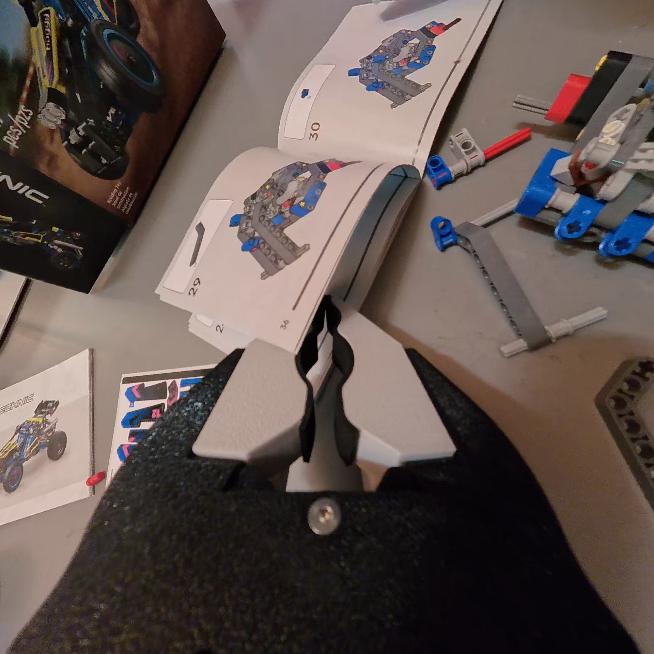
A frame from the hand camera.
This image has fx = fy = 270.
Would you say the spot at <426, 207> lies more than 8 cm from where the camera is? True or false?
True.
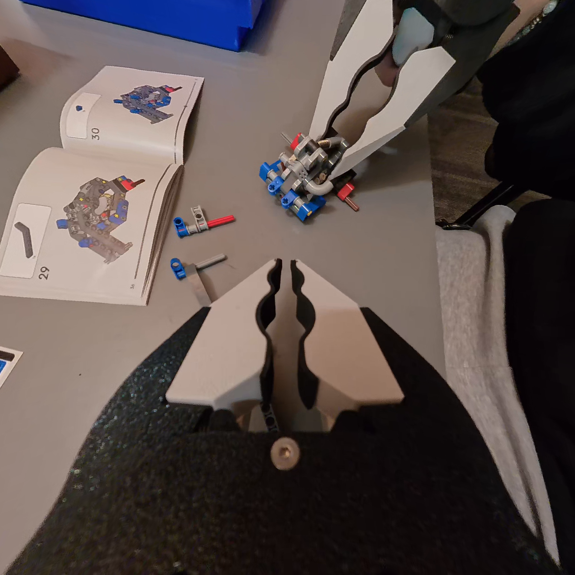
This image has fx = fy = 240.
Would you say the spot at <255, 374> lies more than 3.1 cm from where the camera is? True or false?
True.
